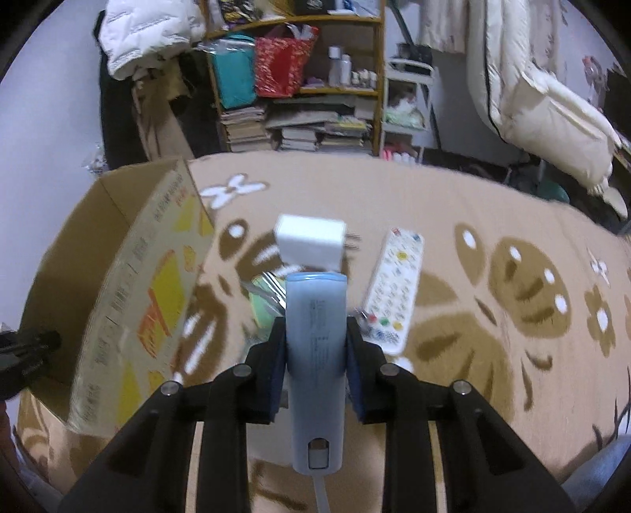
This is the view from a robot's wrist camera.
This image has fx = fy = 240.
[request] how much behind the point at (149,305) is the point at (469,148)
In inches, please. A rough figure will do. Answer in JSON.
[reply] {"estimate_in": 36}
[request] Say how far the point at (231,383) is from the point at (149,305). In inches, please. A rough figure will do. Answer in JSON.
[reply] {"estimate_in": 5}
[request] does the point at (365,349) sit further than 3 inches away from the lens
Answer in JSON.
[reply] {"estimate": true}
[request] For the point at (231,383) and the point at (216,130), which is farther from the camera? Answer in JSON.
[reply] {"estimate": "point at (216,130)"}
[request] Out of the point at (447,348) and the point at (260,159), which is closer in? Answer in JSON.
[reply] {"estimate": "point at (447,348)"}
